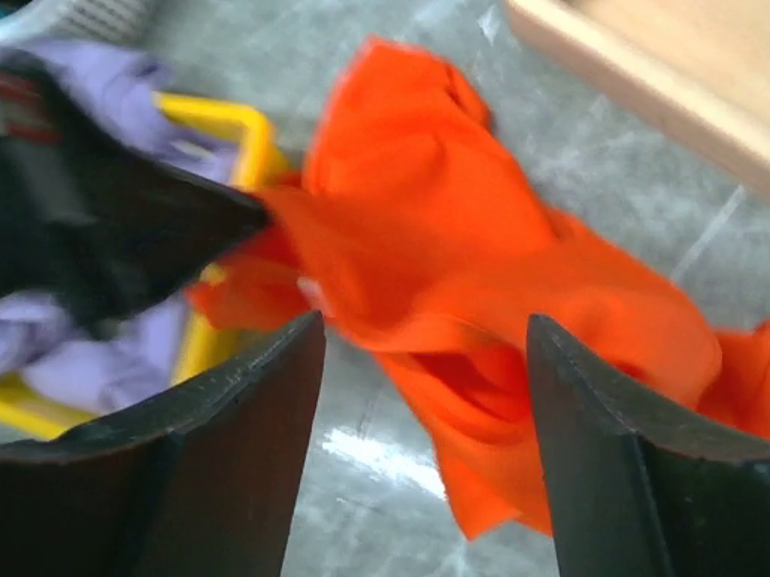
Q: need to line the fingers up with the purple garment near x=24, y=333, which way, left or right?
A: Measured against the claw, the purple garment near x=24, y=333 lies left.
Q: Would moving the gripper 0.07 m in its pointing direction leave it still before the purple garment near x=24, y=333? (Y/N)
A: Y
